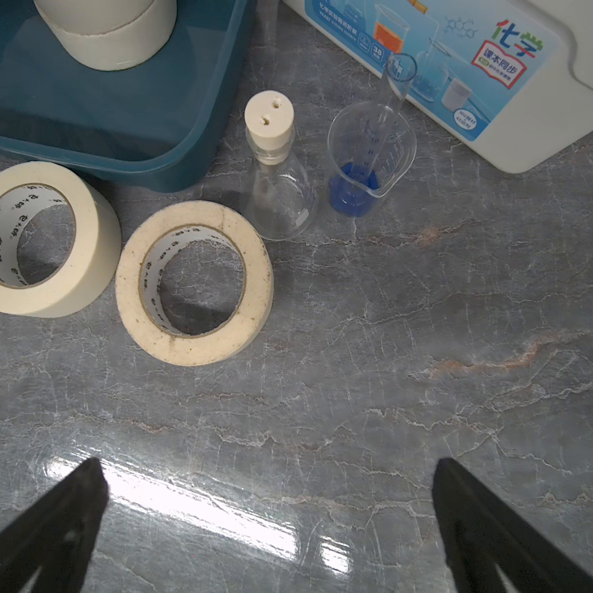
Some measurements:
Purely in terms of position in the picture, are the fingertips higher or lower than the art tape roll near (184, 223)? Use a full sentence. The fingertips are lower in the picture.
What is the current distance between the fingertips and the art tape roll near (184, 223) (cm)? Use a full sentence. The art tape roll near (184, 223) lies roughly 19.8 cm from the fingertips.
